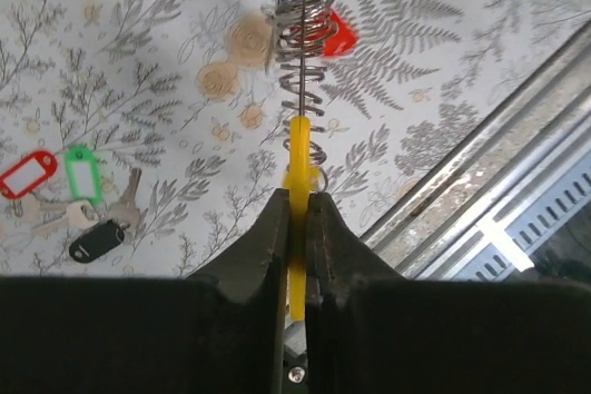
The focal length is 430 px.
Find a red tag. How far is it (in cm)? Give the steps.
Pixel: (36, 168)
Edge pixels: (1, 194), (53, 155)
Size in pixels = sqrt((53 - 1)**2 + (194 - 155)**2) = 65 px
True size ~ 5.0 cm
Distance from the camera = focal length * true size / size in pixels = 430 * 5.0 / 65 = 33.1 cm
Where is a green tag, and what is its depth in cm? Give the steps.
Pixel: (80, 165)
Edge pixels: (77, 147), (88, 200)
Size in pixels = sqrt((88 - 77)**2 + (200 - 147)**2) = 54 px
True size ~ 4.2 cm
Distance from the camera = focal length * true size / size in pixels = 430 * 4.2 / 54 = 33.4 cm
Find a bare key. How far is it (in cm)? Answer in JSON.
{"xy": [125, 213], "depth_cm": 34.4}
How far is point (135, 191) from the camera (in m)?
0.343
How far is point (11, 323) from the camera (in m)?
0.031
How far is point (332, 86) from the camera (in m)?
0.345
